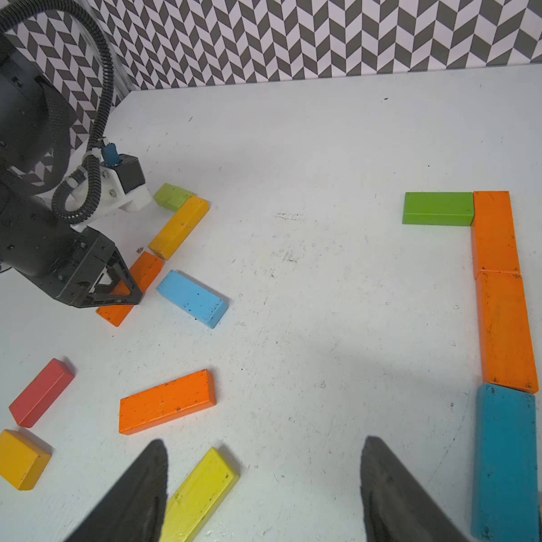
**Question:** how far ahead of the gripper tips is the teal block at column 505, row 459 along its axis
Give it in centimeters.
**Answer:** 6.0 cm

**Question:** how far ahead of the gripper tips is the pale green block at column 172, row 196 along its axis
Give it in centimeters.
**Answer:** 37.4 cm

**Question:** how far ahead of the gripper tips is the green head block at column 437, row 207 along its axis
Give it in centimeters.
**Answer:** 23.1 cm

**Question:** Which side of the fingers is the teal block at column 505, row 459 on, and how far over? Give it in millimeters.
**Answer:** 155 mm right

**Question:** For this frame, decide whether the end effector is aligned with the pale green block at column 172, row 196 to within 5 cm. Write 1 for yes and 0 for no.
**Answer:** 0

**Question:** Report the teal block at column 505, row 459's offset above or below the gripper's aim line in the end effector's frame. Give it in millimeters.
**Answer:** 86 mm down

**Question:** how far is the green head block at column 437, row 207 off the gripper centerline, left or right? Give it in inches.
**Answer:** 7.0 in right

